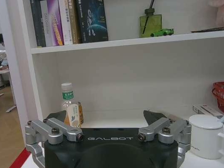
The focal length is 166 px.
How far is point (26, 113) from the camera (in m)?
0.898
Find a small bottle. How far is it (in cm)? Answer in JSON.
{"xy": [68, 105], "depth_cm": 61.9}
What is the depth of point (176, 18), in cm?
71.9
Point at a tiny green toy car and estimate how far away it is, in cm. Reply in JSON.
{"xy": [163, 32], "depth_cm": 56.8}
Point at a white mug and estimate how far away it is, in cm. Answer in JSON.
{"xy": [205, 135], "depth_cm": 44.7}
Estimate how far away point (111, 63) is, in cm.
79.1
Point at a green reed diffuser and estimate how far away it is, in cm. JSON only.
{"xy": [150, 22], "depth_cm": 69.7}
